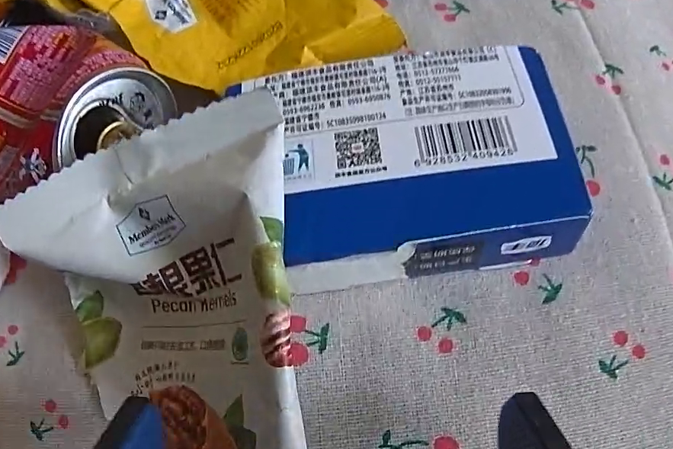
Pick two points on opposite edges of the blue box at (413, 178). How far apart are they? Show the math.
True size: about 5.8 cm
Edges: (394, 54), (429, 274)
Size in the image = sqrt((429 - 394)^2 + (274 - 54)^2) = 223 px
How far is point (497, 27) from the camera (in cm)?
17.2
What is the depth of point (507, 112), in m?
0.13
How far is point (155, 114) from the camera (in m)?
0.15
